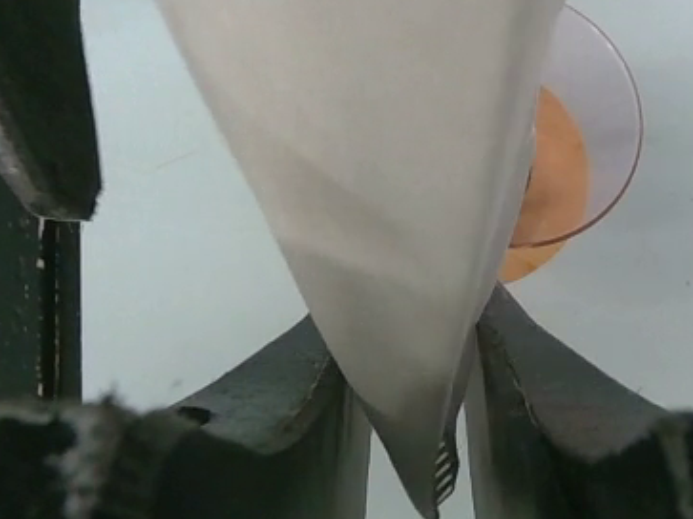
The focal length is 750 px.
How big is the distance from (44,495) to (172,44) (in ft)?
1.722

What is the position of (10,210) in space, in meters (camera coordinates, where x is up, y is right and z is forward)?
(0.032, -0.212, 0.495)

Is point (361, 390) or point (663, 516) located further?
point (361, 390)

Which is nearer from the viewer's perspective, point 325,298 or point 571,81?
point 325,298

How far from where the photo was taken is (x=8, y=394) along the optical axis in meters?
0.472

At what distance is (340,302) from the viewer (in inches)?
3.89

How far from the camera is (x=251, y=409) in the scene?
82 mm

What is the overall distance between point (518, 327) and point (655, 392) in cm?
42.6

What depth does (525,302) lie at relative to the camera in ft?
1.622

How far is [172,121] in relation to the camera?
0.512m

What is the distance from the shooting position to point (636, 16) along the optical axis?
0.541 m

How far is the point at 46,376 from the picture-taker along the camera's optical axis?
47.6cm

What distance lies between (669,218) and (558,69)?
218mm

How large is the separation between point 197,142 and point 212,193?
0.038 meters

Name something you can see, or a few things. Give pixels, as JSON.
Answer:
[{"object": "clear dripper", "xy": [592, 140]}]

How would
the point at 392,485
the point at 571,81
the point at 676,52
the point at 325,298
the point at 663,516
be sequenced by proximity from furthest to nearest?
the point at 676,52 → the point at 392,485 → the point at 571,81 → the point at 325,298 → the point at 663,516

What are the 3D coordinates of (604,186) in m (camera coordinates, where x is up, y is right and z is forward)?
(0.032, 0.112, 0.314)

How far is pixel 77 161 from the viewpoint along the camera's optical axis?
0.367ft
